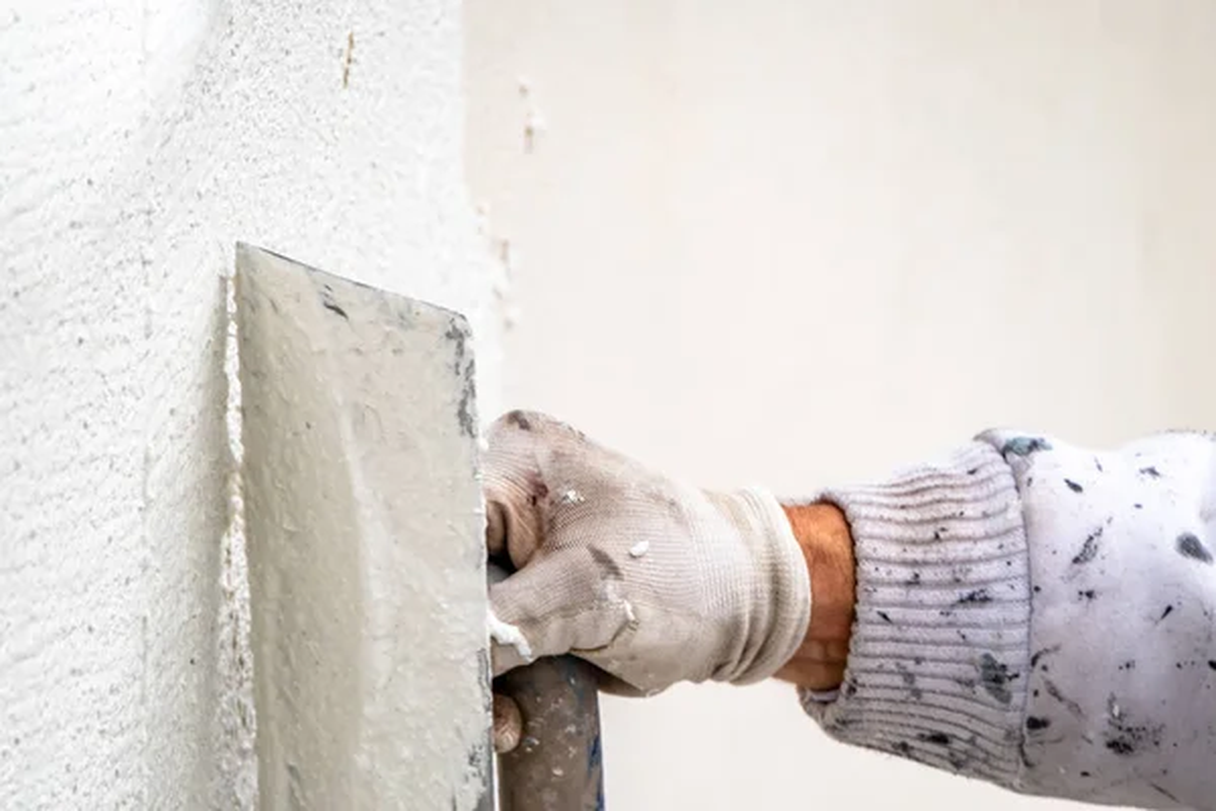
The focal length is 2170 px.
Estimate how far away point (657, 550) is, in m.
0.71
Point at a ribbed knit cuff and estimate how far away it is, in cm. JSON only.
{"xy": [939, 617], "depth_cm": 74.4}
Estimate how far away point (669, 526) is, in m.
0.71
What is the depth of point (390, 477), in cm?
62.0
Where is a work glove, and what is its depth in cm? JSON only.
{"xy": [635, 566], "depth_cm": 70.1}
